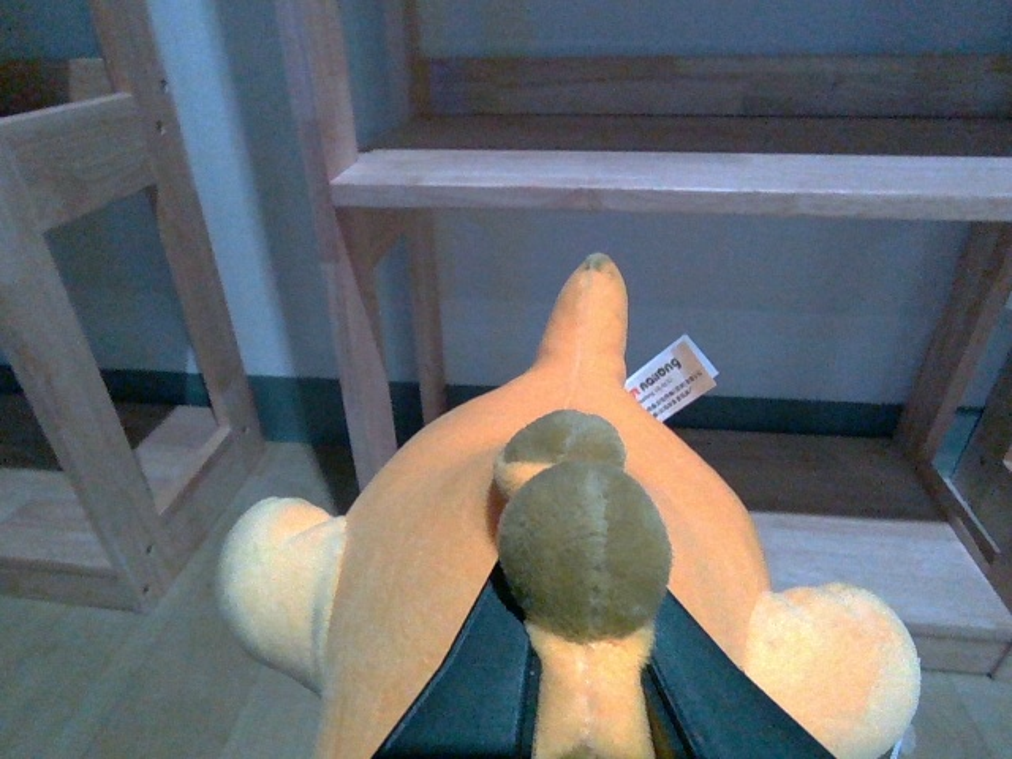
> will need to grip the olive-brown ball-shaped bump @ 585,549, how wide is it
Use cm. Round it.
Something like 2 cm.
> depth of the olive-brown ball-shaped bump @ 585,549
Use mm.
68 mm or so.
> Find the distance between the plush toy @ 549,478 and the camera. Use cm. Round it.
I'd say 7 cm.
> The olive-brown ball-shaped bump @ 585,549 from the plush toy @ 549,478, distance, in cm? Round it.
It comes to 1 cm.
